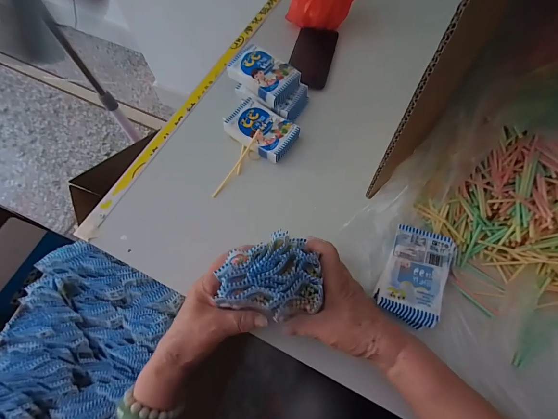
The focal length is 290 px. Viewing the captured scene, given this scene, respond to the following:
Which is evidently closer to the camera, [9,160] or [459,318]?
[459,318]

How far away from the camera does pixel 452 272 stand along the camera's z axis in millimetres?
378

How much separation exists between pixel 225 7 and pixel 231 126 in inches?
40.76

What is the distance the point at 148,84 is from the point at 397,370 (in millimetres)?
1612

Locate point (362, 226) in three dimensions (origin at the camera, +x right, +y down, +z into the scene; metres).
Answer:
(0.115, 0.024, 0.403)

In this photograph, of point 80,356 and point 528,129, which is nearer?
point 528,129

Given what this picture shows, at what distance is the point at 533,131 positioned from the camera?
14.36 inches

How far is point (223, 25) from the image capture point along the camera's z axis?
1.248m

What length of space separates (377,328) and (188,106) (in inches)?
18.13

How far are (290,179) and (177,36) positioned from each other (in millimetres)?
1073

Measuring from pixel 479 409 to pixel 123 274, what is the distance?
48.2cm

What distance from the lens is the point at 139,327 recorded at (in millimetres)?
444

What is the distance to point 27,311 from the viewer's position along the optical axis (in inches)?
18.13

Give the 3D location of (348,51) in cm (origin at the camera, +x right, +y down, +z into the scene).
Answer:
(13.1, -29.5, 54.5)

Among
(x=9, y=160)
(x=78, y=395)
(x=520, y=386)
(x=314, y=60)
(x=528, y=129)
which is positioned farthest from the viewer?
(x=9, y=160)

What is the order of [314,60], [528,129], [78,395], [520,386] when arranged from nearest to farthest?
1. [520,386]
2. [528,129]
3. [78,395]
4. [314,60]

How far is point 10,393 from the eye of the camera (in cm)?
40.5

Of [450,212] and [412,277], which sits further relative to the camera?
[450,212]

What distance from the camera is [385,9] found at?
51.3cm

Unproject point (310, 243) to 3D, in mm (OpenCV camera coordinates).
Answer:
(34, 38, 325)

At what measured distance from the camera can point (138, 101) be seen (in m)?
1.414

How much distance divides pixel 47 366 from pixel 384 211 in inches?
20.50

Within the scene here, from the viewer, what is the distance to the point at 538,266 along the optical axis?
371 millimetres
